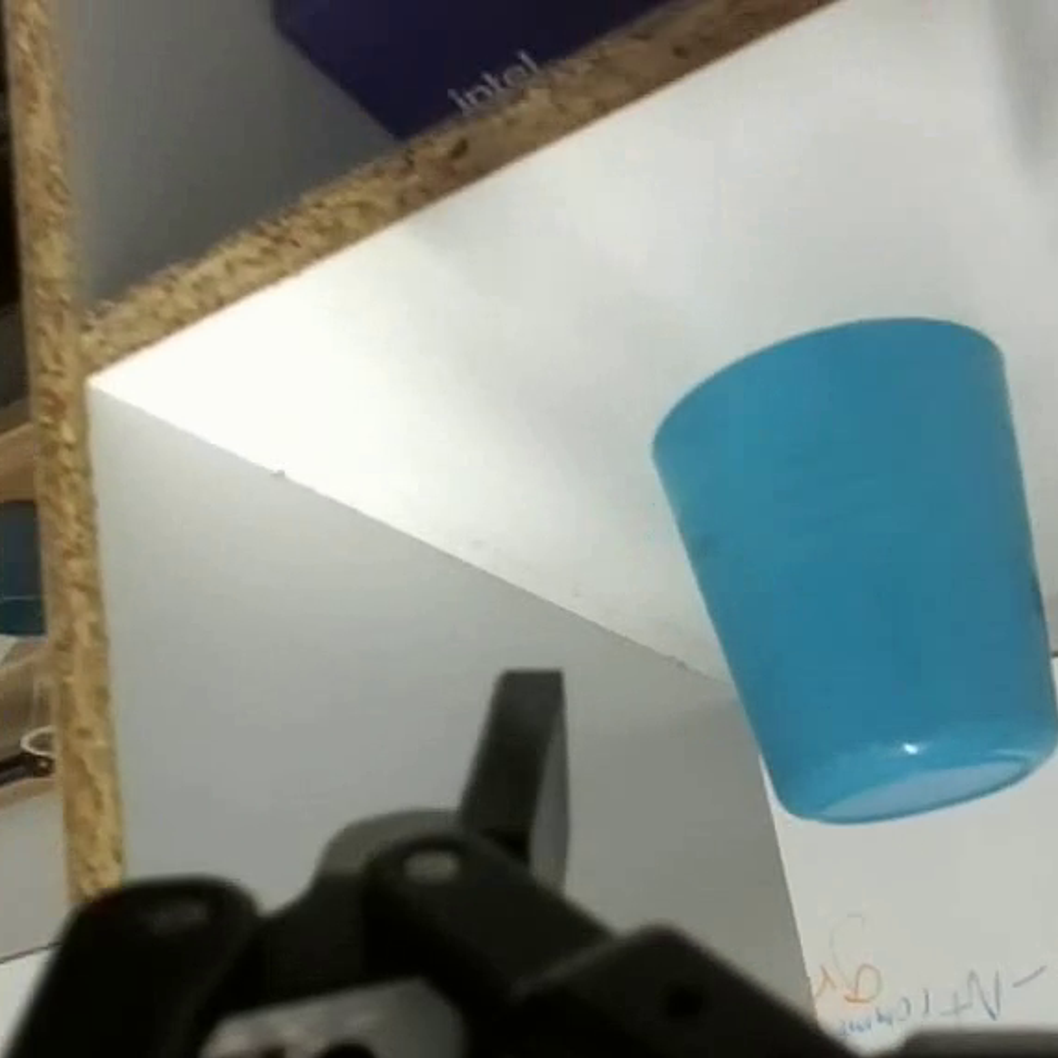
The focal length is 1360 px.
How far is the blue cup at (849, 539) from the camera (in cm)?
28.1
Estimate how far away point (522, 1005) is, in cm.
9.1
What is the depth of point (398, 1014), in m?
0.103
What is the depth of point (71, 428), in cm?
23.9
